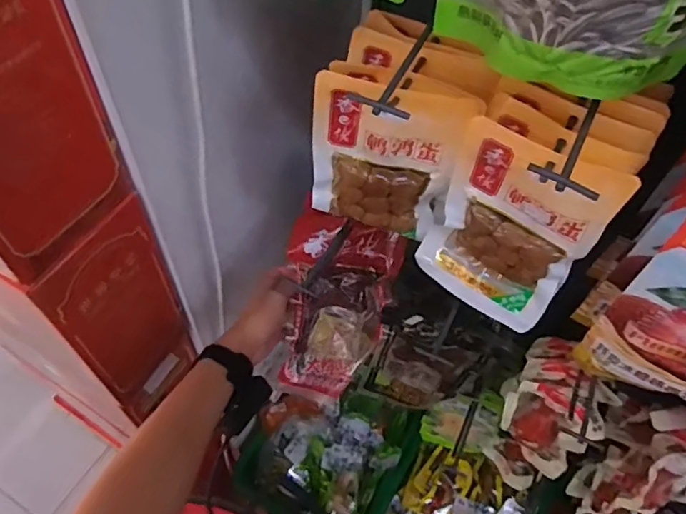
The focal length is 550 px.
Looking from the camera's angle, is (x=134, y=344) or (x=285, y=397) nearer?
(x=134, y=344)

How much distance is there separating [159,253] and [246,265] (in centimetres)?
19.8

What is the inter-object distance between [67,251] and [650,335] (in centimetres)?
48.7

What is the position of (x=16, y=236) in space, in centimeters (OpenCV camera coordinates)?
(-25.1, -1.6, 42.0)

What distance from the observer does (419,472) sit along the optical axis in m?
1.192

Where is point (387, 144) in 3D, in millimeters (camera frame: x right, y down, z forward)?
(36, -90, 434)

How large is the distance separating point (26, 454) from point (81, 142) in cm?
208.5

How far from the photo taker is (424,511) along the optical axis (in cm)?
112.7

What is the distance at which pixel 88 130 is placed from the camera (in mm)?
433

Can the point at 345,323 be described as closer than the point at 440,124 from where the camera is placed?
No

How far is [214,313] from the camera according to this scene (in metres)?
0.754

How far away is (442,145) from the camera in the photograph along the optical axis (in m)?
0.432

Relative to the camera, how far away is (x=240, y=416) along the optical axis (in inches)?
23.35

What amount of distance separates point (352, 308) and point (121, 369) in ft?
0.948

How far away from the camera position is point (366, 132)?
43.4 centimetres

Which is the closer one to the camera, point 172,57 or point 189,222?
point 172,57

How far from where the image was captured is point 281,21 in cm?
59.4

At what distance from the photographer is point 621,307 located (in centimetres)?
44.1

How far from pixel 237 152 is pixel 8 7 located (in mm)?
334

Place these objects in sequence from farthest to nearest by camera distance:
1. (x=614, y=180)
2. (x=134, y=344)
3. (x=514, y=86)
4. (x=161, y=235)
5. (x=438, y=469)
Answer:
(x=438, y=469) > (x=134, y=344) > (x=161, y=235) > (x=514, y=86) > (x=614, y=180)

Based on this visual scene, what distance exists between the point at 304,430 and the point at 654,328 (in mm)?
898

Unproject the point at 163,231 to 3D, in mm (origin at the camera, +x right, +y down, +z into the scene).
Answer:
(-193, -27, 587)

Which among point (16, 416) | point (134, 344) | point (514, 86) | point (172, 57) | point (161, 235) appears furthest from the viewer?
point (16, 416)
